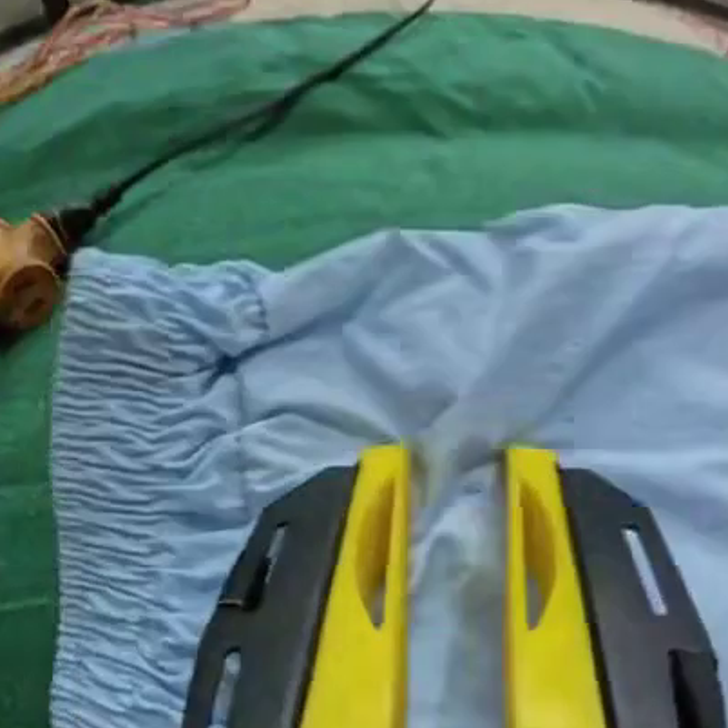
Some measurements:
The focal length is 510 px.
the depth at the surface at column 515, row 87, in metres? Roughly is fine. 0.38
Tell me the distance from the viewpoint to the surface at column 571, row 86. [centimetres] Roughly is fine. 39
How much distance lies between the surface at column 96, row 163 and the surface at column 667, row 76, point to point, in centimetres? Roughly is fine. 50
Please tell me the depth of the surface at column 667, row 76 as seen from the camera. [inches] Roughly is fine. 16
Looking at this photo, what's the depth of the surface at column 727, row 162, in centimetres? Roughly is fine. 35
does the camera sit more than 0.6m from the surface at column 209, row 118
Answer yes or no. No
